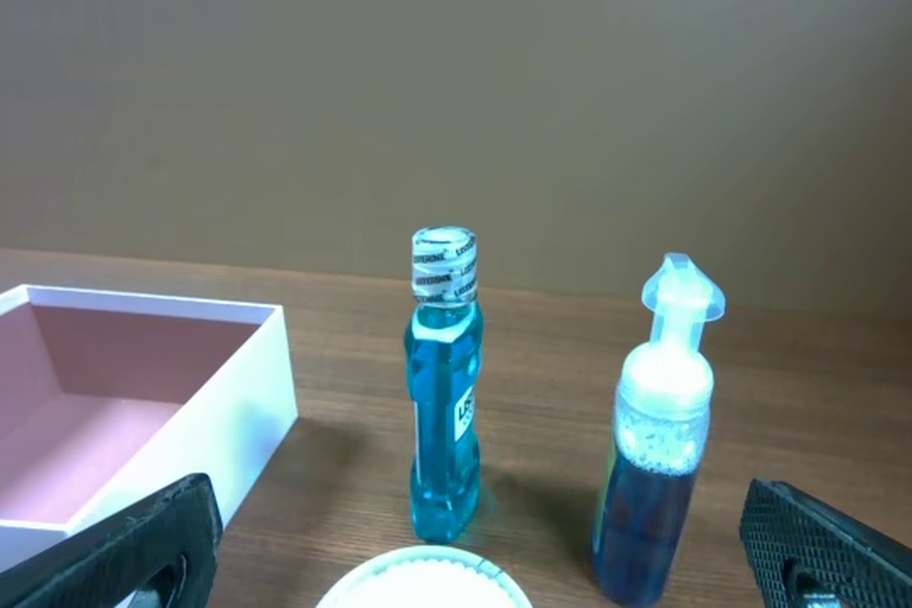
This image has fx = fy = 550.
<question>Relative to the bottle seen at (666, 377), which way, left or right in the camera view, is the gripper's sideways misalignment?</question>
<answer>Left.</answer>
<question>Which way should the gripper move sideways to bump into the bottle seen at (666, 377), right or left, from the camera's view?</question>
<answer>Right.</answer>
